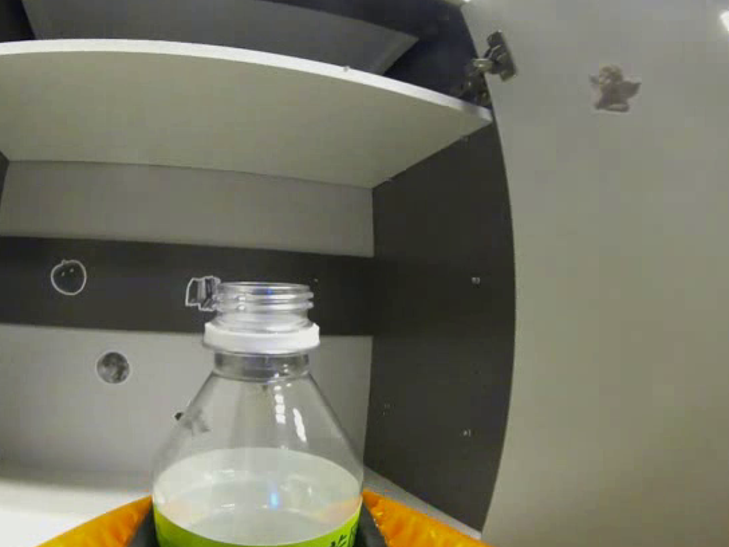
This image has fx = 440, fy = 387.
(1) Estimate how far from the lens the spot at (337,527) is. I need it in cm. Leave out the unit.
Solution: 9.8
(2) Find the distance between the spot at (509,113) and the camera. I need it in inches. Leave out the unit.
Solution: 13.2
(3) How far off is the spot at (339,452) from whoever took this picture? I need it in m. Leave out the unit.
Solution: 0.112
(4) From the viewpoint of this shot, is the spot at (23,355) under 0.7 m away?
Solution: yes
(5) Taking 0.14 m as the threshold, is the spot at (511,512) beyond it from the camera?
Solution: yes
